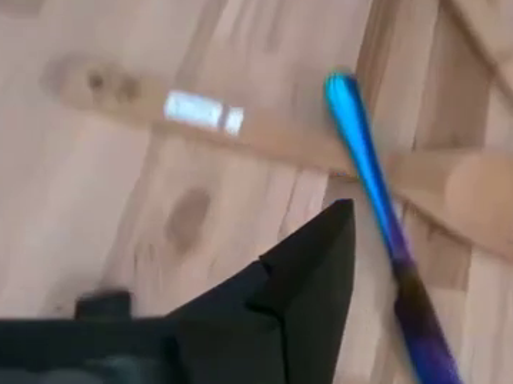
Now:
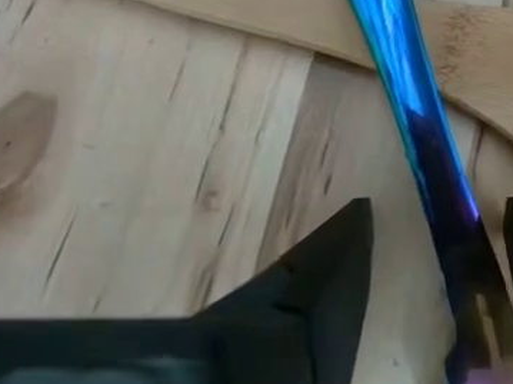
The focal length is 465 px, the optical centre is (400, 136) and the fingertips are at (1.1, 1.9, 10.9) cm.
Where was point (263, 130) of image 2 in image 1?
[308, 206]
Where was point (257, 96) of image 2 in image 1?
[304, 191]
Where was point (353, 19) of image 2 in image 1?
[349, 157]
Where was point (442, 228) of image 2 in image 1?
[391, 245]
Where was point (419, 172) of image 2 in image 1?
[380, 223]
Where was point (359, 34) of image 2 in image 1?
[352, 164]
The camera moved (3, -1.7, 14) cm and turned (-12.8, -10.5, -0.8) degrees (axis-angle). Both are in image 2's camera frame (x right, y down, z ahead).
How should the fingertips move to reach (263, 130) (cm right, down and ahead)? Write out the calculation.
Match in image 1: (308, 206)
Lens distortion: small
Without the rotation = (308, 206) rotated by (12.8, 10.5, 0.8) degrees = (395, 100)
Disparity in x = 395 - 263 = 132 px
Pixels from centre = 395 - 400 = -5 px
Depth = (focal length * move right - pixels from centre * move ahead) / disparity = (465 * 3 - (-5) * 14) / 132 = (1395 - (-70)) / 132 = 1465 / 132 = 11.1 cm
Right of the camera = (x - centre x) * depth / focal length = (263 - 400) * 11.1 / 465 = -3.3 cm
Down from the camera = (y - centre y) * depth / focal length = (130 - 136) * 11.1 / 465 = -0.1 cm
From the fingertips = (right, down, depth) - fingertips = (-3.3, -0.1, 11.1) - (1.1, 1.9, 10.9) = (-4.4, -2.0, 0.2) cm
If I closed now, would that point be between the fingertips? maybe
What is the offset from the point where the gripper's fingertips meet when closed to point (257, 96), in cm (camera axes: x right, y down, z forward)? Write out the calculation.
Match in image 1: (304, 191)
Lens distortion: small
Without the rotation = (304, 191) rotated by (12.8, 10.5, 0.8) degrees = (391, 86)
Disparity in x = 391 - 257 = 134 px
Pixels from centre = 391 - 400 = -9 px
Depth = (focal length * move right - pixels from centre * move ahead) / disparity = (465 * 3 - (-9) * 14) / 134 = (1395 - (-126)) / 134 = 1521 / 134 = 11.4 cm
Right of the camera = (x - centre x) * depth / focal length = (257 - 400) * 11.4 / 465 = -3.5 cm
Down from the camera = (y - centre y) * depth / focal length = (96 - 136) * 11.4 / 465 = -1.0 cm
From the fingertips = (right, down, depth) - fingertips = (-3.5, -1.0, 11.4) - (1.1, 1.9, 10.9) = (-4.6, -2.9, 0.5) cm
If I closed now, would that point be between the fingertips? no
